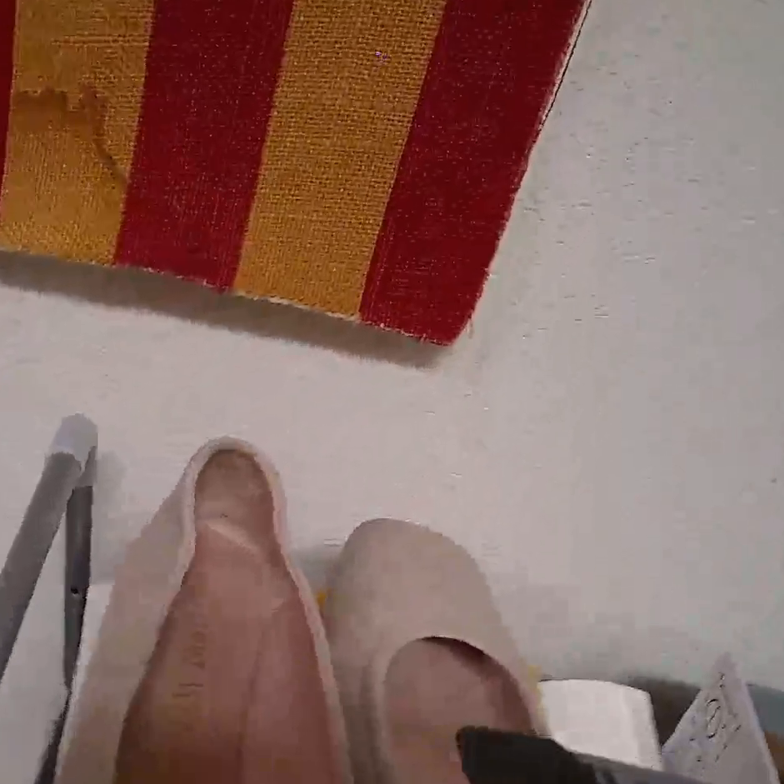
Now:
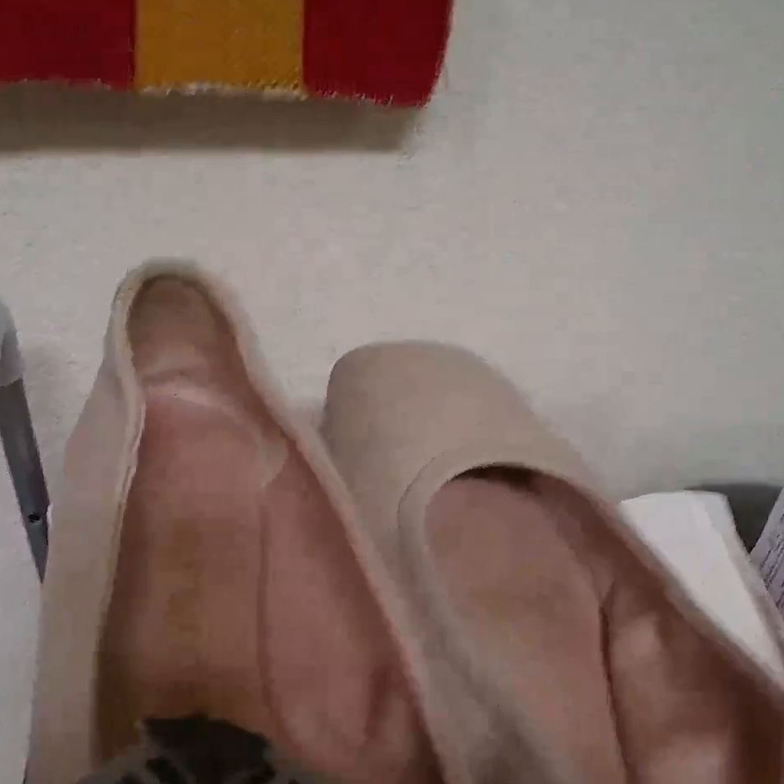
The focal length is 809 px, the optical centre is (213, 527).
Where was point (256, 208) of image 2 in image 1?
[305, 388]
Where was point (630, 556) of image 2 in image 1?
[530, 730]
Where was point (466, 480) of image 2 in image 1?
[427, 643]
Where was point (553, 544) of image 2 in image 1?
[476, 708]
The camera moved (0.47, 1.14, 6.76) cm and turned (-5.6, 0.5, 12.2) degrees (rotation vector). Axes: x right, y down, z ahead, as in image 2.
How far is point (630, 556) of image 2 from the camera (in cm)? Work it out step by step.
Match in image 1: (530, 730)
Lens distortion: too large to triangulate
Depth by eye ≈ 21.1 cm
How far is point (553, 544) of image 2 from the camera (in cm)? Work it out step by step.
Match in image 1: (476, 708)
Lens distortion: small
Corrected for the turn = (476, 708) rotated by (5.6, -0.5, -12.2) degrees = (488, 569)
Shift in x = 488 - 553 = -65 px
Pixels from centre = 488 - 213 = 275 px
Depth = (focal length · move right - pixels from centre · move ahead) / shift = (809 · 0.47 - 275 · 6.76) / (-65) = (380.23 - 1859) / (-65) = -1478.77 / (-65) = 22.8 cm
